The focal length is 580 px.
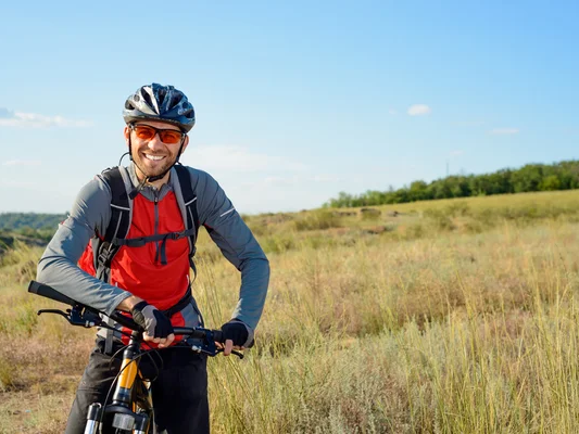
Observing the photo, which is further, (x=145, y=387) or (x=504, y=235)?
(x=504, y=235)

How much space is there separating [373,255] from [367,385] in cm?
847

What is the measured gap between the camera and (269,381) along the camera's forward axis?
4389 millimetres

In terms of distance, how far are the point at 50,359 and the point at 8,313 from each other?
8.87ft

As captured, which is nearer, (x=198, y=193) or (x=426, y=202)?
(x=198, y=193)

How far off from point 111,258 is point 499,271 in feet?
27.3

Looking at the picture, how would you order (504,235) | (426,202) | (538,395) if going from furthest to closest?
(426,202) > (504,235) > (538,395)

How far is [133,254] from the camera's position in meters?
2.89

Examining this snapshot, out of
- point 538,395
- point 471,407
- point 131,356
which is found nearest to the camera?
point 131,356

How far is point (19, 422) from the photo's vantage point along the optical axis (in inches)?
212

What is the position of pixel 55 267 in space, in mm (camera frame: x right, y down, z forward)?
(-1024, 221, 2507)

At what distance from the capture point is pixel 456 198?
54.9 m

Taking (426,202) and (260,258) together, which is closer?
(260,258)

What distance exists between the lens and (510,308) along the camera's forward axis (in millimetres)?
8506

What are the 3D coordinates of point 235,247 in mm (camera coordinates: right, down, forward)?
(-294, 168, 3113)

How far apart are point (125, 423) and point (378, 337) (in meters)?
4.67

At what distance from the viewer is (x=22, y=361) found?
7266 mm

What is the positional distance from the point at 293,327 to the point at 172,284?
3813 millimetres

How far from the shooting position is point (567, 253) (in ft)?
37.1

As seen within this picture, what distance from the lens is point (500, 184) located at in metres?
57.2

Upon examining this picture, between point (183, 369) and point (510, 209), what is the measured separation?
2979 centimetres

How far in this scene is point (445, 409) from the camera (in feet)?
12.9

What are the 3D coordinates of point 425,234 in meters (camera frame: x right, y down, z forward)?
(5.01, 0.66, 21.35)
